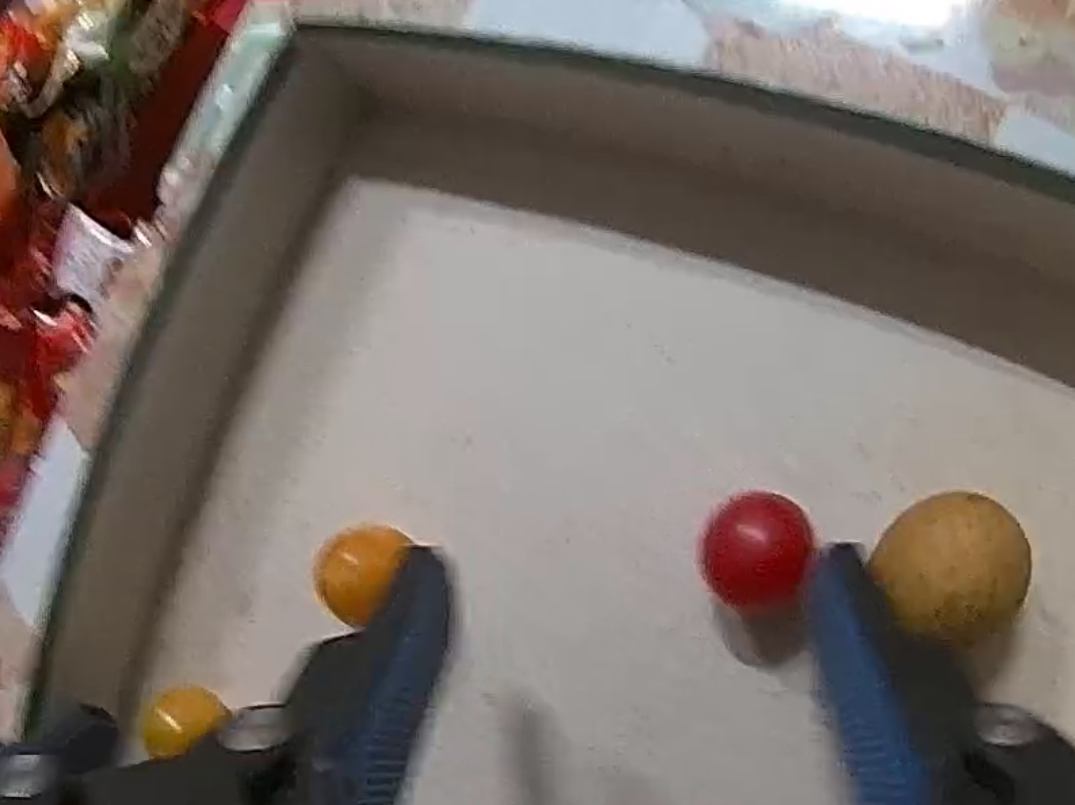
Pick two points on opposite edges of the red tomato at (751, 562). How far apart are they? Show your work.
True span ≈ 2.0 cm
Edge pixels: (734, 610), (777, 493)
Apparent span = √((777 − 734)² + (610 − 493)²) = 125 px
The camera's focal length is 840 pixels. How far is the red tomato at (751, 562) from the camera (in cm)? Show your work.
Depth = focal length × true span ÷ apparent span = 840 × 2.0 ÷ 125 = 13.4 cm
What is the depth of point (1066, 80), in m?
0.150
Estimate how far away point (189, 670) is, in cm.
17.5
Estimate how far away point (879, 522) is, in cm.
14.1
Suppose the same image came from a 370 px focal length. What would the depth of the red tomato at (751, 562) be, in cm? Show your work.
Depth = focal length × true span ÷ apparent span = 370 × 2.0 ÷ 125 = 5.9 cm
